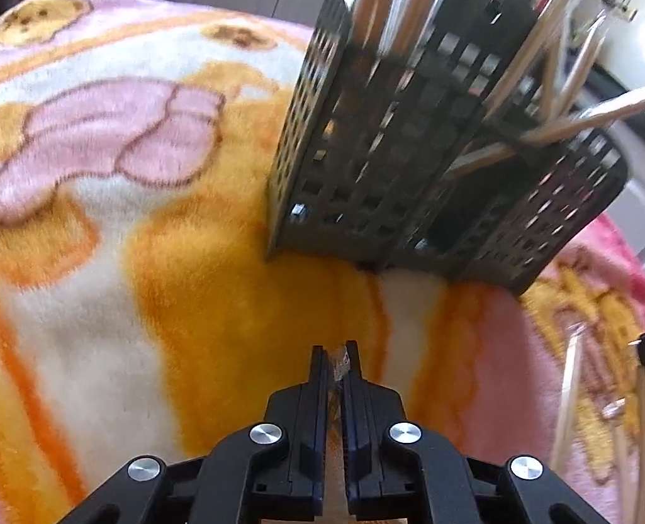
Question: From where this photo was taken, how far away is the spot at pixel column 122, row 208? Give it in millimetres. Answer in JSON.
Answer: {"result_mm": 170}

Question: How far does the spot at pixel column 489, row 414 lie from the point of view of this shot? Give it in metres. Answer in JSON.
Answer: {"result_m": 0.164}

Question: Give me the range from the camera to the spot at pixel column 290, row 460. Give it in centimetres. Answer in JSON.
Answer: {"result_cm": 7.3}

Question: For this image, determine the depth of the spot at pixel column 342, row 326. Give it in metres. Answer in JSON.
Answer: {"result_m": 0.171}

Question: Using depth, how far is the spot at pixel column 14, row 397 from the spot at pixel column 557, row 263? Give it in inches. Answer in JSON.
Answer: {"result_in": 14.3}

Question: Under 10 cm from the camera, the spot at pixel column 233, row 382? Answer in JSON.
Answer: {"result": false}

